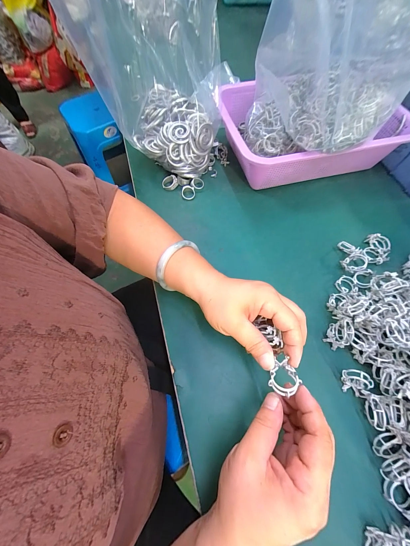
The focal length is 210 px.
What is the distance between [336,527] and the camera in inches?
7.59

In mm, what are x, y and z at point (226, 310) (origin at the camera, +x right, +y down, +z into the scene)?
(21, 36, 205)

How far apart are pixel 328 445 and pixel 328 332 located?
0.135 m

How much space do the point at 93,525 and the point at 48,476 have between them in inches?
2.10

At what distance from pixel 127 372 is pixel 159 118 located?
0.401m

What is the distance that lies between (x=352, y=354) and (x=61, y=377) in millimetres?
305

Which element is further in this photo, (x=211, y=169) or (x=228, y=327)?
(x=211, y=169)

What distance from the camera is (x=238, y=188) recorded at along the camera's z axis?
38.5 cm

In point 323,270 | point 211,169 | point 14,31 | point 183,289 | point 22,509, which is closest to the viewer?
point 22,509

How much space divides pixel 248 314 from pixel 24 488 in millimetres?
192

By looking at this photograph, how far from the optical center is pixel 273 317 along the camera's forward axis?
200 millimetres

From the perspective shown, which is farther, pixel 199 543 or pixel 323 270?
pixel 323 270

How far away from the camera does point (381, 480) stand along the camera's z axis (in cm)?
20.6

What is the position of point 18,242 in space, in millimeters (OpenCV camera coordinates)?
(-149, -25, 168)

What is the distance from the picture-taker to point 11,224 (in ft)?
0.548

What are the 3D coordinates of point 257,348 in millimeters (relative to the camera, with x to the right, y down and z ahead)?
(50, 72, 200)

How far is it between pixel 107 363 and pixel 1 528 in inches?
3.92

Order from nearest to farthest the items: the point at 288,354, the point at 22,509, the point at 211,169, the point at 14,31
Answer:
the point at 22,509
the point at 288,354
the point at 211,169
the point at 14,31

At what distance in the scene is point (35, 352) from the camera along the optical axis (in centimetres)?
15.2

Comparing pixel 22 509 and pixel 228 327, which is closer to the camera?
pixel 22 509

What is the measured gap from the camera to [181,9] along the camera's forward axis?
9.39 inches

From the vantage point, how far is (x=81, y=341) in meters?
0.179

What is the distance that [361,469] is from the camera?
0.689 feet
